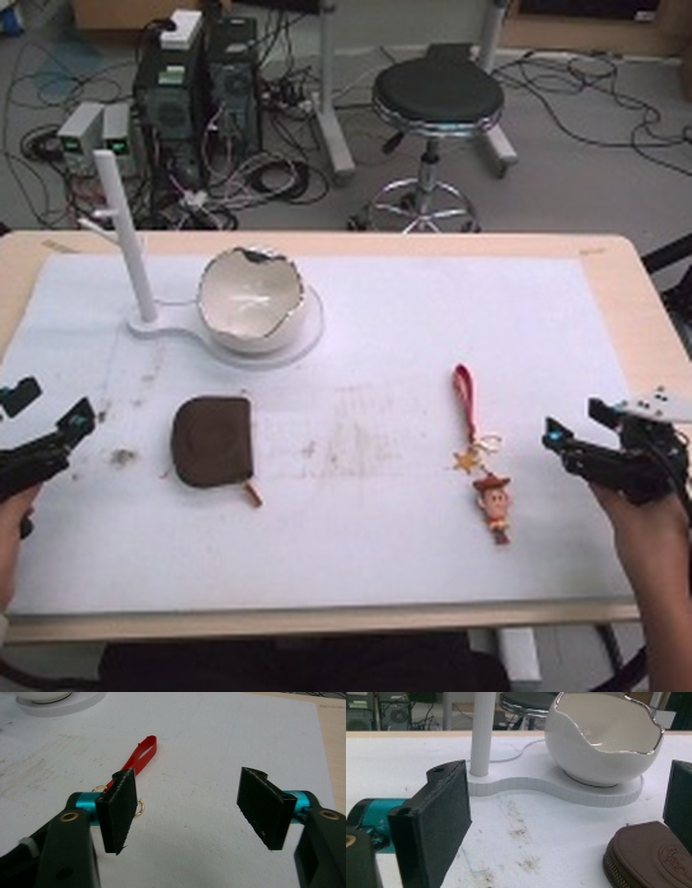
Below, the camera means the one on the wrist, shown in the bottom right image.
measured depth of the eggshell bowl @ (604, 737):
365 millimeters
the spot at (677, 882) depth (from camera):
187 millimeters
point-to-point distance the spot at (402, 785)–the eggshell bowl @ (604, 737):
256 millimeters
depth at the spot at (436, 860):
78 millimeters
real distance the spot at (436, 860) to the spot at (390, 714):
1663 millimeters
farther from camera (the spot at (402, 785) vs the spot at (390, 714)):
the spot at (390, 714)
